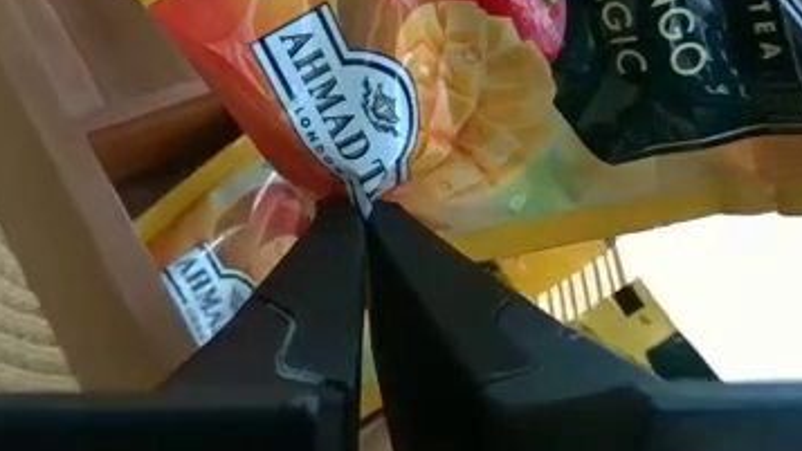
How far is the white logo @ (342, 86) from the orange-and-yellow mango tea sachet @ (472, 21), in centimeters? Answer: 2.2 centimeters
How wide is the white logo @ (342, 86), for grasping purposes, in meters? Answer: 0.018 meters
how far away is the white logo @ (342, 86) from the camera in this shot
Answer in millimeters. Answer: 110 millimeters
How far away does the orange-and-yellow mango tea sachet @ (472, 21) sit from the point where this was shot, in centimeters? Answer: 11.0 centimeters
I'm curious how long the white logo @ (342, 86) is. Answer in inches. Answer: 1.1 inches
